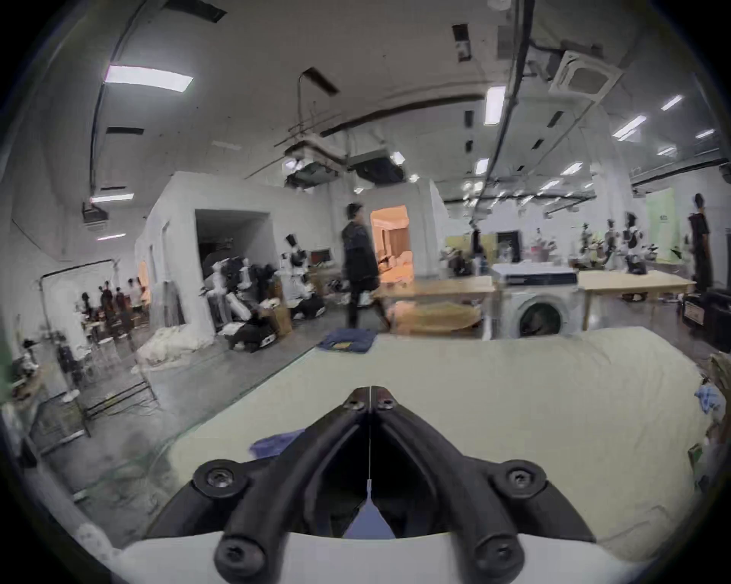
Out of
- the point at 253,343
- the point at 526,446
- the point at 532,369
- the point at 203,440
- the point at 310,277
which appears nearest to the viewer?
the point at 526,446

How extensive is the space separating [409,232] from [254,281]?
174.60 inches

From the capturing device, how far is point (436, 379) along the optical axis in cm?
72.4

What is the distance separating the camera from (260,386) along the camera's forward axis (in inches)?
29.60

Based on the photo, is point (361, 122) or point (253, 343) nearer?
point (253, 343)

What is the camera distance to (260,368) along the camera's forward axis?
2097 mm

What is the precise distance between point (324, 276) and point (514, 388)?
14.454ft

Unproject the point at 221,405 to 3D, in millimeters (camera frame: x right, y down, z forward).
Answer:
(-1303, 1022, 1499)

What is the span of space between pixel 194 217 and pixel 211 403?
315.2 centimetres

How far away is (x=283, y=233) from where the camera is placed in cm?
491.0

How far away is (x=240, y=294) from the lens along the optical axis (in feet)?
8.526

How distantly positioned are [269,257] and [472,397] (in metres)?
5.132

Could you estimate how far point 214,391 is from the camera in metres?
1.705

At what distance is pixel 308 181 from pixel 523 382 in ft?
20.965

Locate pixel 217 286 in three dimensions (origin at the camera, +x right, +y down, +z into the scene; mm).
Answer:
(-1924, -76, 2386)

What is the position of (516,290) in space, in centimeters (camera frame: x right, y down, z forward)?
(96.9, -1.6, 118.7)

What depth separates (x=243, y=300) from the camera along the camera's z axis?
8.595 feet

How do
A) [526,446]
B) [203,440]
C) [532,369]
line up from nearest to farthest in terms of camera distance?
[526,446], [203,440], [532,369]

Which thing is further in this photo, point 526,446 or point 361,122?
point 361,122

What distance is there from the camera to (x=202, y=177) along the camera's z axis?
2940 millimetres

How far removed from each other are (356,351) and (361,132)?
720.6cm

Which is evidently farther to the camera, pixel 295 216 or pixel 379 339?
pixel 295 216

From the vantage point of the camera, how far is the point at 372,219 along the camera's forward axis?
667.4 cm
